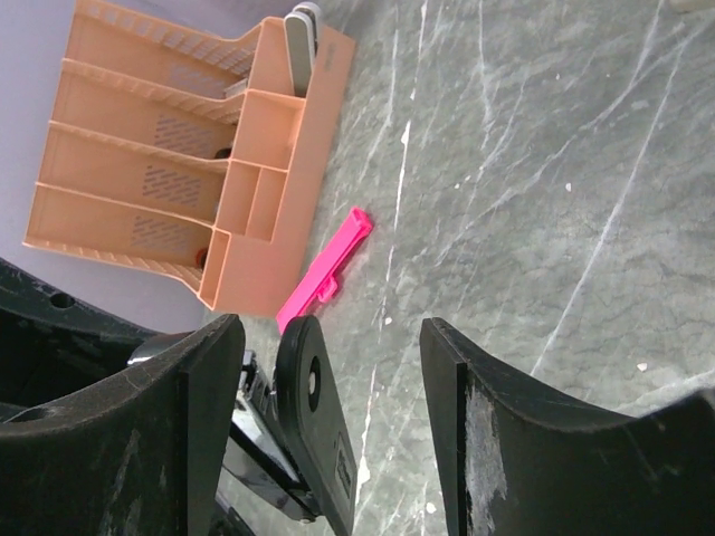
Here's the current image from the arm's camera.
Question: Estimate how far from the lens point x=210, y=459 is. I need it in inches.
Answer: ~4.5 in.

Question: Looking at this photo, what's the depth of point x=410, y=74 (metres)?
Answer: ~0.439 m.

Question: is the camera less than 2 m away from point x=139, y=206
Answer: Yep.

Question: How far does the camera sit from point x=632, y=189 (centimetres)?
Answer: ~25.2 cm.

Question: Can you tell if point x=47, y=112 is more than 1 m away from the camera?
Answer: Nope.

